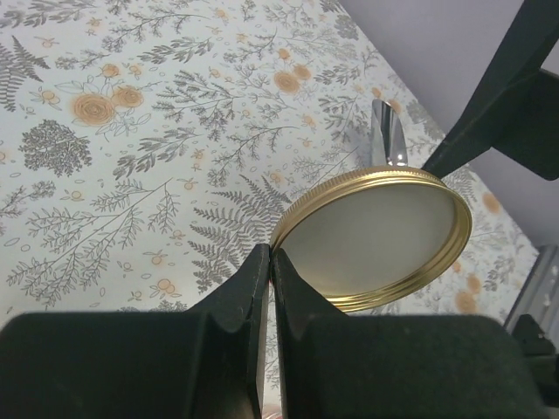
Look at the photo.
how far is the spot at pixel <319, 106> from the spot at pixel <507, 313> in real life Approx. 416 millimeters.
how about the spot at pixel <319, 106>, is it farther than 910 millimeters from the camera No.
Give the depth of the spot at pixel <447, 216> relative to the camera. Approx. 147 millimeters.
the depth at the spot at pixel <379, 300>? Approx. 169 millimeters.
